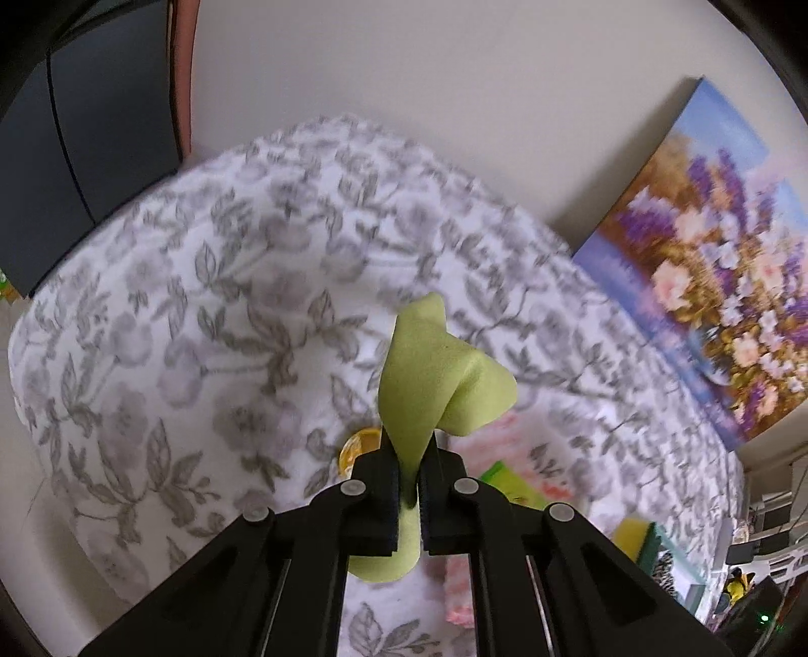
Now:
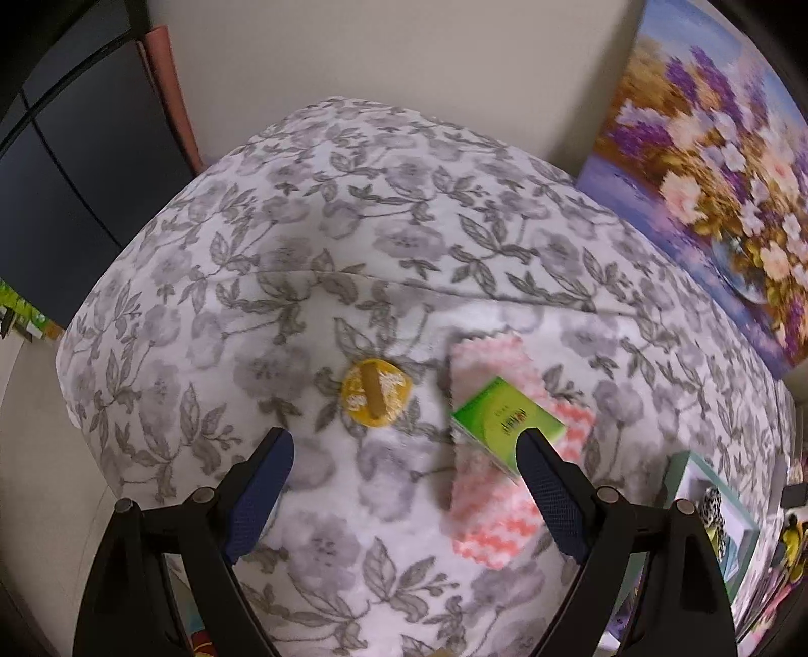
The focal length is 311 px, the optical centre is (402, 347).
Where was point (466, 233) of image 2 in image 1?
[471, 298]
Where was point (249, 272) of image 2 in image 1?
[238, 301]
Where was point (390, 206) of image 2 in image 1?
[396, 255]
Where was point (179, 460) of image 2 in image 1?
[145, 505]
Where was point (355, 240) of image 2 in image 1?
[358, 288]
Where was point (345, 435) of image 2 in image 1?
hidden
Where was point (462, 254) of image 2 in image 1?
[465, 322]
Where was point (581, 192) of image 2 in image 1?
[577, 265]
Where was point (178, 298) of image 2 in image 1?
[151, 313]
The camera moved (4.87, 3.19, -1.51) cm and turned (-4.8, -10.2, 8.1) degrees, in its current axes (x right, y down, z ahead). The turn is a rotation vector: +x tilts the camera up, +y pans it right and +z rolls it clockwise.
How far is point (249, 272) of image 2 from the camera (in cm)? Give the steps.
Match in image 1: (238, 301)
Lens distortion: too large to triangulate
Estimated depth ≈ 28.6 cm
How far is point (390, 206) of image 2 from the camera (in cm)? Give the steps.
Match in image 1: (396, 255)
Lens distortion: too large to triangulate
Estimated depth ≈ 32.7 cm
